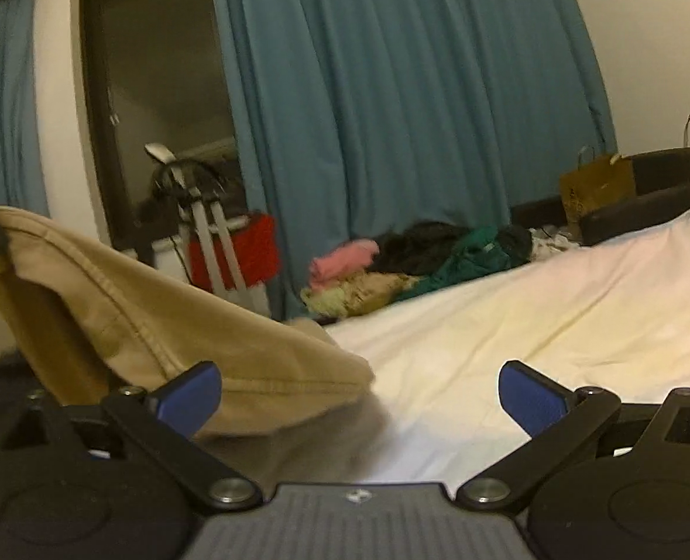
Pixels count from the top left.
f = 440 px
**Question:** What is the distance between the spot at pixel (449, 165) and the spot at pixel (645, 317), measured point to point in feet?
**Answer:** 4.4 feet

**Question:** depth of the spot at pixel (367, 119)
(Unit: feet)
**Answer:** 5.2 feet

**Question:** Do you see a brown paper bag anywhere? Write 1 for yes and 0 for no.
**Answer:** 1

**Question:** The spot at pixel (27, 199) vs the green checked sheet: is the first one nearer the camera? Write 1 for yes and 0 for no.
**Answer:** not in frame

**Question:** Give the pixel coordinates of the sheet.
**Answer:** (559, 309)

